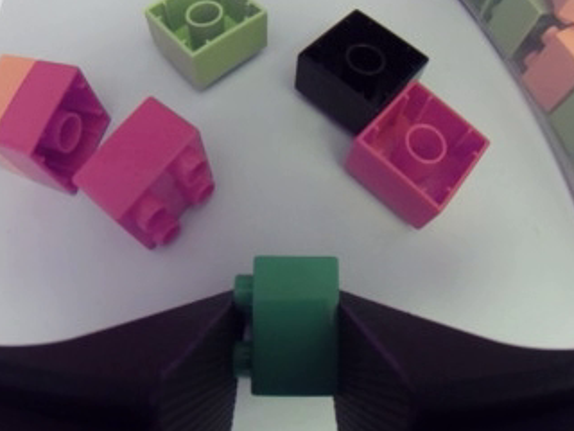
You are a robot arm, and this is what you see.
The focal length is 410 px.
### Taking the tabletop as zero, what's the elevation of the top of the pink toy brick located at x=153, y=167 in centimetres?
3.1cm

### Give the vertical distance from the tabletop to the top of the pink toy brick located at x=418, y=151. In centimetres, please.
2.3cm

